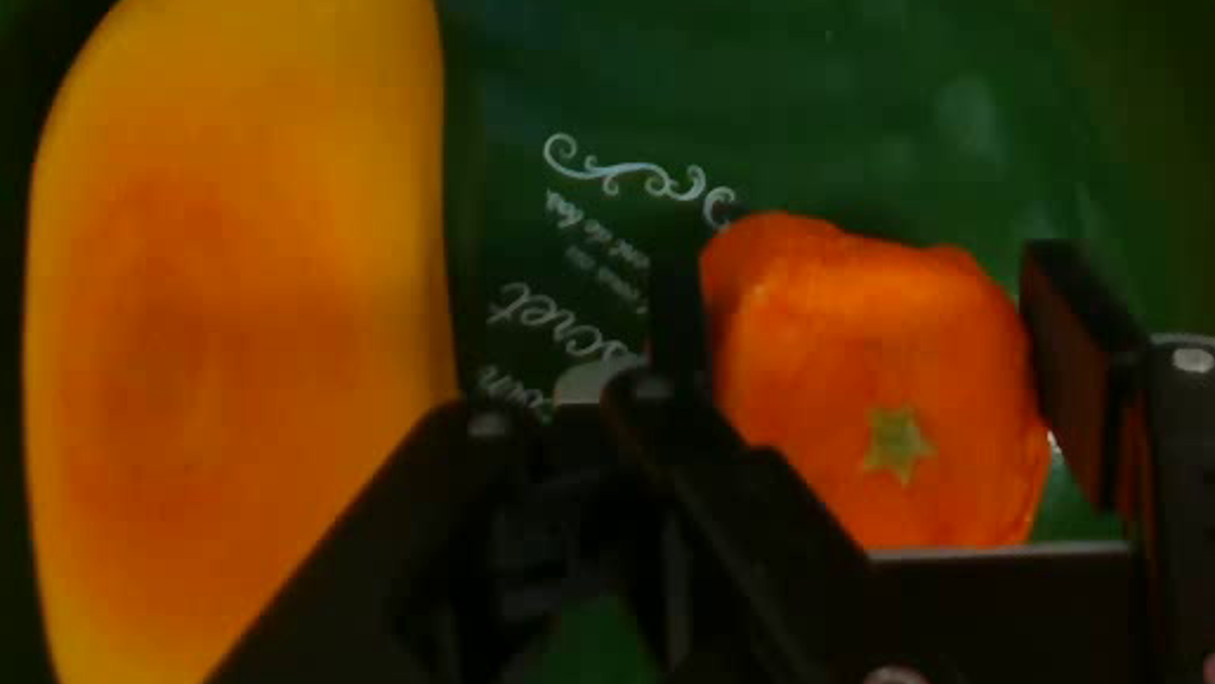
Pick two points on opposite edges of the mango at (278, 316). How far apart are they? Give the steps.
Real size ≈ 5.6 cm
Opposite edges: (23, 329), (447, 309)
Size in the image = √((447 − 23)² + (329 − 309)²) = 424 px
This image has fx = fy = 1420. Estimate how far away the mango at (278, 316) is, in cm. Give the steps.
Depth = focal length × real size / size in the image = 1420 × 5.6 / 424 = 18.8 cm
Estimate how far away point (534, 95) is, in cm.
23.5
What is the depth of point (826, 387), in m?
0.178
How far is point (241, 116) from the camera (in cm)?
19.4
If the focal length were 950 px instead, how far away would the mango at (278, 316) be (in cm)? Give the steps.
Depth = focal length × real size / size in the image = 950 × 5.6 / 424 = 12.5 cm
